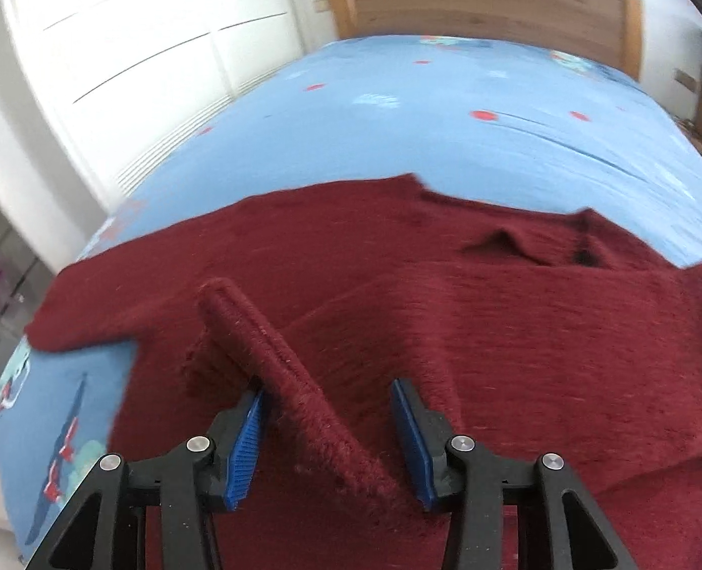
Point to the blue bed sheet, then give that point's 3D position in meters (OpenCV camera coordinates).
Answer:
(440, 124), at (0.125, -0.220, 0.378)

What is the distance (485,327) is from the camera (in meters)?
0.17

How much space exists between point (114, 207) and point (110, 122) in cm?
27.0

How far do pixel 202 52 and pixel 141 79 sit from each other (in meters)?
0.30

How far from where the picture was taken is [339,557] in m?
0.11

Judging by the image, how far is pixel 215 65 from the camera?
0.93 meters

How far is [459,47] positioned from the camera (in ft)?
2.71

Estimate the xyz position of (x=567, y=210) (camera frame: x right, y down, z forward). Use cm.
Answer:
(21.0, -7.5, 24.5)

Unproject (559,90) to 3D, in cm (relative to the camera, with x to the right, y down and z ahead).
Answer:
(48.2, -45.2, 49.4)

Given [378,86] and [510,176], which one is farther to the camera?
[378,86]

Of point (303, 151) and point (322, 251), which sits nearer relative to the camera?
point (322, 251)

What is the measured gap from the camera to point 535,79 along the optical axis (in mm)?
543

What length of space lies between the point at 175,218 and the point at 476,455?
378mm

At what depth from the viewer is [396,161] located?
1.063ft

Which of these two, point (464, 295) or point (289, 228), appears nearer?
point (464, 295)

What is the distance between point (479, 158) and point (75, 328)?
0.48 m

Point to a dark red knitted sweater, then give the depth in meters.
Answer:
(466, 311), 0.175 meters

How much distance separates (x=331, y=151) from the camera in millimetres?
362

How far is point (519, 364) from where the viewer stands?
0.15 m
